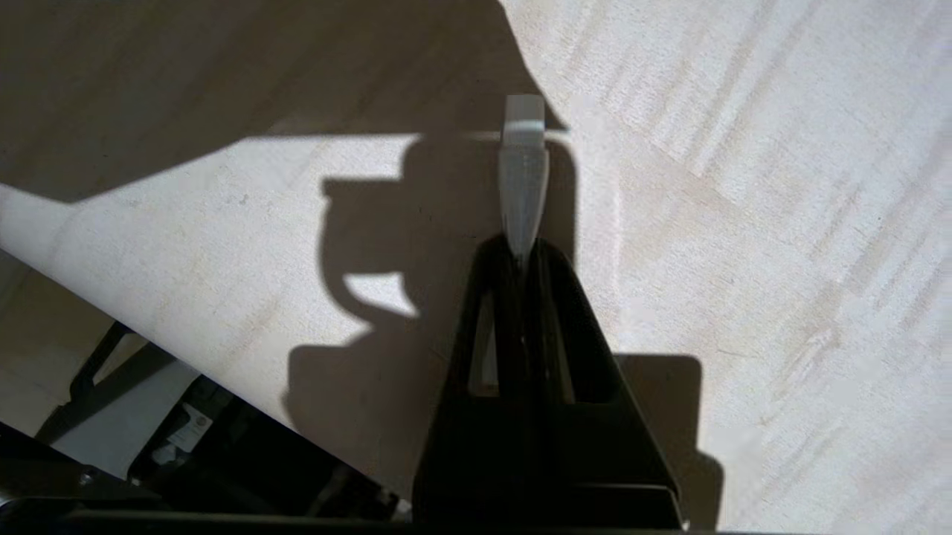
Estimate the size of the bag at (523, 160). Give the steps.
True size ≈ 4.3 cm
Edges: (523, 94), (523, 270)
Size in pixels = 270 − 94 = 176 px
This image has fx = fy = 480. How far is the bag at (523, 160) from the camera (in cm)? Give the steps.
Distance from the camera = focal length × true size ÷ size in pixels = 480 × 4.3 ÷ 176 = 11.7 cm
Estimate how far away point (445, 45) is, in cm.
11.8
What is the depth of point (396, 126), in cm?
12.1
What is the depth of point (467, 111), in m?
0.12
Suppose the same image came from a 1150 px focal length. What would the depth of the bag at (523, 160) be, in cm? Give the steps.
Distance from the camera = focal length × true size ÷ size in pixels = 1150 × 4.3 ÷ 176 = 28.1 cm
